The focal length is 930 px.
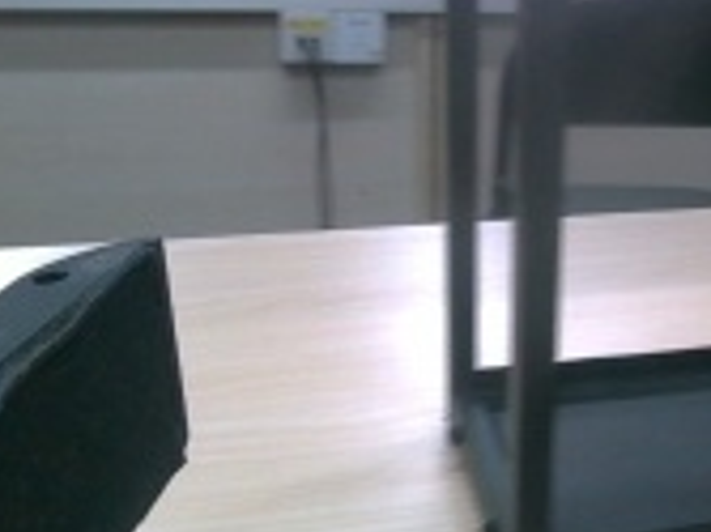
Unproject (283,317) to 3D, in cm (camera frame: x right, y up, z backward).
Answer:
(-3.4, -2.6, -49.4)

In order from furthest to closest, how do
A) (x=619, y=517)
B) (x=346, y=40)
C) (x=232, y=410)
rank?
(x=346, y=40) → (x=232, y=410) → (x=619, y=517)

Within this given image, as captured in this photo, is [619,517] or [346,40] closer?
[619,517]

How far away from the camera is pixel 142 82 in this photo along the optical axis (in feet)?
5.237

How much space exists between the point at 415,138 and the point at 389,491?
1.386 m

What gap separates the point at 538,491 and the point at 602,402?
0.115m

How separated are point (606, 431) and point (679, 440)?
0.027m

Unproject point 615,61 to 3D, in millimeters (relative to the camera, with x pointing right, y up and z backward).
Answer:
(310, 244, -1066)

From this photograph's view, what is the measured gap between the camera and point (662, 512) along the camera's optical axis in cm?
29.2

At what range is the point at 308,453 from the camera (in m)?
0.367

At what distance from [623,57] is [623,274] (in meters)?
0.594

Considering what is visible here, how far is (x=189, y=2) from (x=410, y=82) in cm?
38.8

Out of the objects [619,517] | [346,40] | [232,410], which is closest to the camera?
[619,517]

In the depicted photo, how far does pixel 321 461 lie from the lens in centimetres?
36.0

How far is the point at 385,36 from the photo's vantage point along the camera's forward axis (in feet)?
5.279

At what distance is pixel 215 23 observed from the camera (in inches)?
62.10

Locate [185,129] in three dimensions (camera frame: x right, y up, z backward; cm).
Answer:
(-27.7, 23.1, -163.3)

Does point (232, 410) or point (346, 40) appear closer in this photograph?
point (232, 410)

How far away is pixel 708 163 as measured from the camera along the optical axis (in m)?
1.633

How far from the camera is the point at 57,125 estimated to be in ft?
5.268

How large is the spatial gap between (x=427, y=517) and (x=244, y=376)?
13.5 cm

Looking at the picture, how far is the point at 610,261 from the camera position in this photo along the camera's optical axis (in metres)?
0.573

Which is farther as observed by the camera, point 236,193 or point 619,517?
point 236,193
